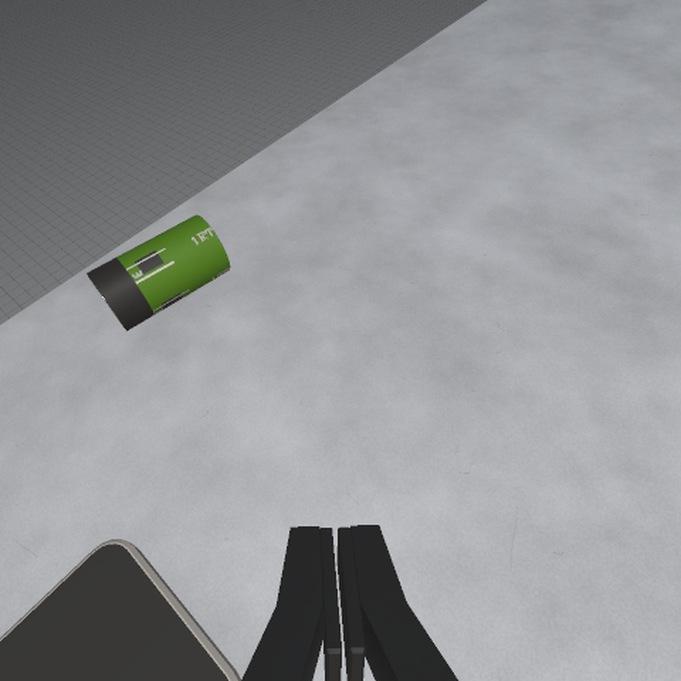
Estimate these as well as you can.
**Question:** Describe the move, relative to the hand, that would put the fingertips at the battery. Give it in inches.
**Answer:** Move 2.9 inches to the left, 0.6 inches up and 5.8 inches forward.

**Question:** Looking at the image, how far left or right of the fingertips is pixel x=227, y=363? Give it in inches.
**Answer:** It's 1.6 inches to the left.

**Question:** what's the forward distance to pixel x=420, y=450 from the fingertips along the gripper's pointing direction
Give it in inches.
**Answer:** 3.1 inches along the approach axis.

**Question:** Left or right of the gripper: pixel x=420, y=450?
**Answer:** Right, I think.

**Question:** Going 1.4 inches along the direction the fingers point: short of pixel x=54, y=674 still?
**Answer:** Nope.

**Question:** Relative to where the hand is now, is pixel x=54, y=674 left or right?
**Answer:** Left, that's it.

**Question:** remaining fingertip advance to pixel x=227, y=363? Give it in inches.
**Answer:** Close to 4.9 inches.

